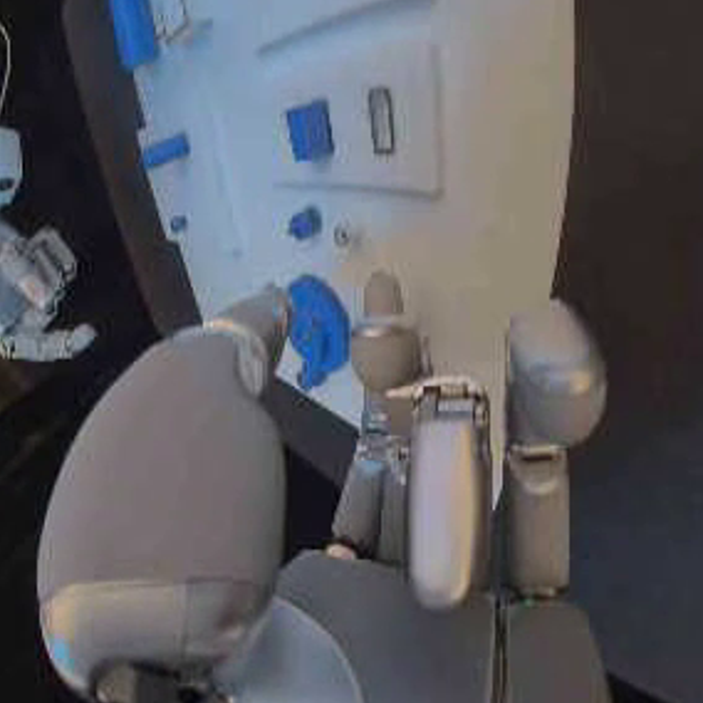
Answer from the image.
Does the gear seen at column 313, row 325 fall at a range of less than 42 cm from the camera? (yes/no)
yes
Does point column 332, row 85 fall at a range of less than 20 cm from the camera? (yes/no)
yes
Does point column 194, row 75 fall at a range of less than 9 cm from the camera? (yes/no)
no
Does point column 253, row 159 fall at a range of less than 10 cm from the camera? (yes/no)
no
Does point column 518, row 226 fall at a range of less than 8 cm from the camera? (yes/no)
no
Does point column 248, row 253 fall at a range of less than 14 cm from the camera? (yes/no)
no
